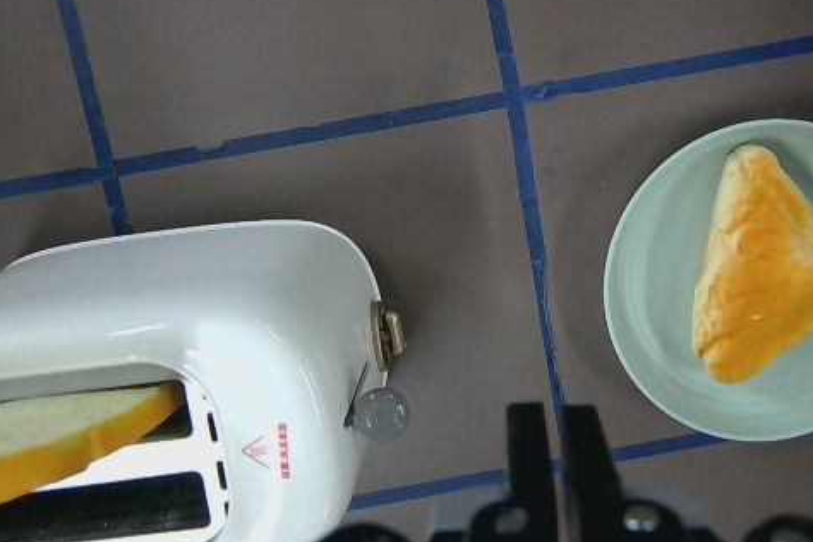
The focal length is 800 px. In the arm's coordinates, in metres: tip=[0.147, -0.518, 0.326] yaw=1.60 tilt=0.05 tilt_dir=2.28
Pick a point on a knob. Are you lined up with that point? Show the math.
Knob: pixel (383, 410)
Spot straight below the gripper: (493, 218)
Error right in the image ≈ -0.056 m
Error up in the image ≈ -0.065 m
Image right, in the arm's axes = (cos(yaw), sin(yaw)) = (cos(1.60), sin(1.60)) = (-0.029, 1.000)
Image up, in the arm's axes = (-sin(yaw), cos(yaw)) = (-1.000, -0.029)
Move = error right × image right + error up × image up = -0.056 × (-0.029, 1.000) + (-0.065) × (-1.000, -0.029) = (0.067, -0.054) m
Target = tip + move = (0.147, -0.518) + (0.067, -0.054) = (0.214, -0.572) m
Distance to move = √(0.067² + (-0.054)²) = 0.086 m
Lined up (within 0.02 m)? 0.086 ≥ 0.02, so no
